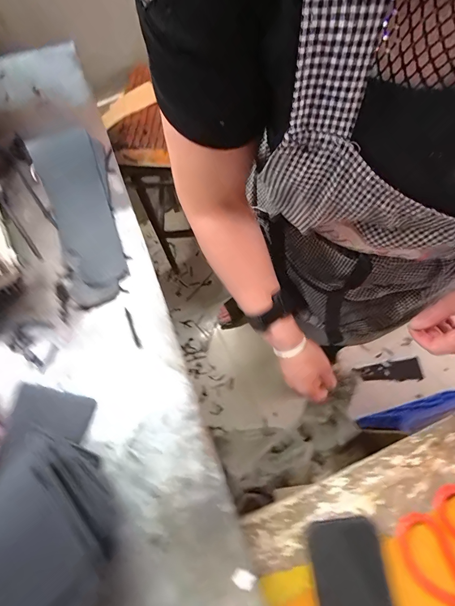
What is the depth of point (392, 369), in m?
1.090
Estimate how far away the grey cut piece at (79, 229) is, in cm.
43.6
